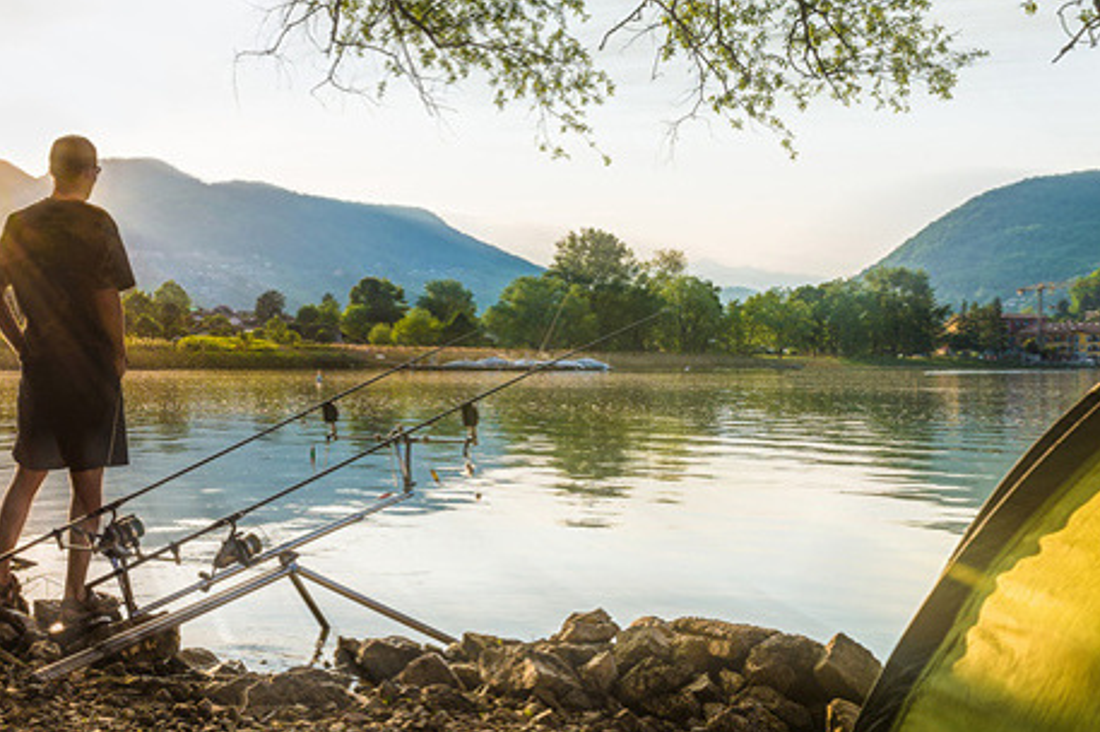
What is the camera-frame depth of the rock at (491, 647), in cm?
527.7
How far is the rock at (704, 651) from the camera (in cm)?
444.1
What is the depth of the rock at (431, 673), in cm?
455.5
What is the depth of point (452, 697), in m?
4.246
